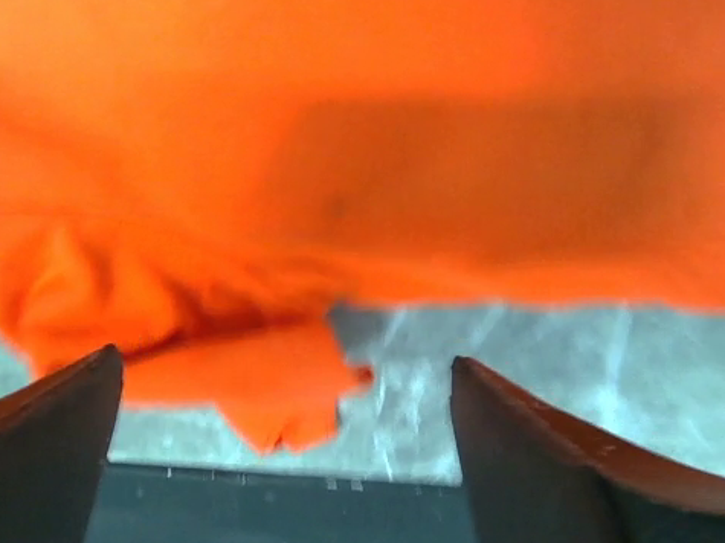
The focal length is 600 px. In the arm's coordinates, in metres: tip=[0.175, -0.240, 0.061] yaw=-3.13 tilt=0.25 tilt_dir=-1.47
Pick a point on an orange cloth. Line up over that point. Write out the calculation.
Orange cloth: pixel (325, 154)
Where the gripper would land: (293, 272)
Gap right in the image ≈ 0.008 m
Gap up in the image ≈ 0.037 m
Image right, in the arm's axes = (cos(yaw), sin(yaw)) = (cos(-3.13), sin(-3.13)) = (-1.000, -0.012)
Image up, in the arm's axes = (-sin(yaw), cos(yaw)) = (0.012, -1.000)
Move = gap right · image right + gap up · image up = 0.008 · (-1.000, -0.012) + 0.037 · (0.012, -1.000) = (-0.008, -0.037) m
New position = tip + move = (0.175, -0.240) + (-0.008, -0.037) = (0.167, -0.277) m
Length of the move = √((-0.008)² + (-0.037)²) = 0.038 m
Lined up already (within 0.02 m)? 0.038 ≥ 0.02, so no
